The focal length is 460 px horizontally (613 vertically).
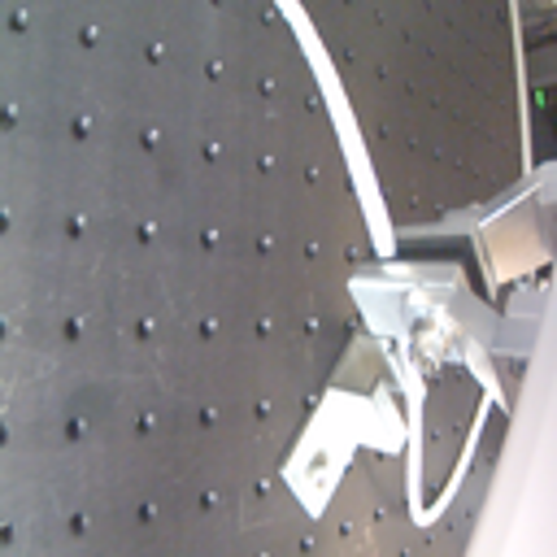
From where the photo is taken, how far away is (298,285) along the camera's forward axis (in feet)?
0.63

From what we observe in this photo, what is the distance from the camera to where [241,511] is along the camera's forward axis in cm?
17.3

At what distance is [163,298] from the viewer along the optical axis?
15.6 centimetres

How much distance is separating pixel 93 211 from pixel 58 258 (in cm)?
1.7

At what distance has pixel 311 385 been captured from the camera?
195 millimetres

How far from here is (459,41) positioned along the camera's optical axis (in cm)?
28.1

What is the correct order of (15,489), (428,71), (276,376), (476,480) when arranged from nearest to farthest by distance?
(15,489) < (276,376) < (428,71) < (476,480)

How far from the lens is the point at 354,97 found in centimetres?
21.5

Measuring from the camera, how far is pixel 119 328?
5.76 inches

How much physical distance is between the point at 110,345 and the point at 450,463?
0.699ft

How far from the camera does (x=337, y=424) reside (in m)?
0.20

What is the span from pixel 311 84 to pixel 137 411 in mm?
128

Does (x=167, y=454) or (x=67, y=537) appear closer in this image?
(x=67, y=537)

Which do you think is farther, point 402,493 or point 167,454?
point 402,493

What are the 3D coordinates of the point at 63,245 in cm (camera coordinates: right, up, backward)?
(-6.8, 0.8, -13.6)

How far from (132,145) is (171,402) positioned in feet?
0.23

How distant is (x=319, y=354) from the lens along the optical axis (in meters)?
0.20

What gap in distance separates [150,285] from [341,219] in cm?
9.4

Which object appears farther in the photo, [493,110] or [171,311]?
[493,110]

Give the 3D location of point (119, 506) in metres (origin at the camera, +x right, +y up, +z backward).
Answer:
(-0.053, -0.059, -0.144)

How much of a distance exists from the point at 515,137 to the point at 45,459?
360mm

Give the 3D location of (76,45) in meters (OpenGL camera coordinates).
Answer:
(-0.067, 0.059, -0.137)

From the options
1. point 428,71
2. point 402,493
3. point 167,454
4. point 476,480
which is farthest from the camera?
point 476,480
